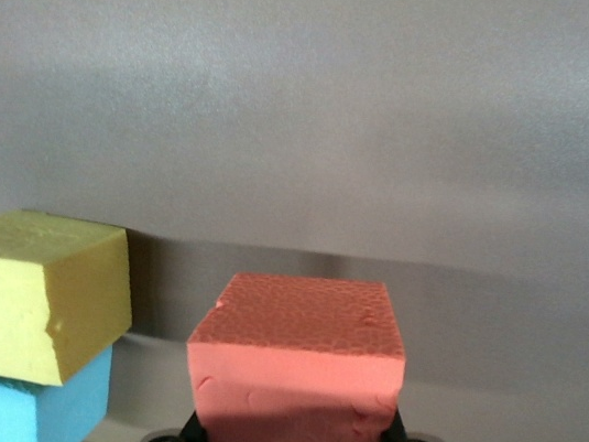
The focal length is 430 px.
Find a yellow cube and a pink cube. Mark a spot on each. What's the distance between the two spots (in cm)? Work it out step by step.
Yellow cube: at (51, 284), depth ~ 17.5 cm
Pink cube: at (297, 356), depth ~ 11.5 cm
Offset in the image plane ~ 10.7 cm
Depth offset = 17.5 - 11.5 = 6.0 cm
Total distance = sqrt(offset in the image plane**2 + depth offset**2) = sqrt(10.7**2 + 6.0**2) = 12.3 cm
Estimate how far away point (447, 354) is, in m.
0.221
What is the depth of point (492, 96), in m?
0.179
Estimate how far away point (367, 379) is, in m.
0.118
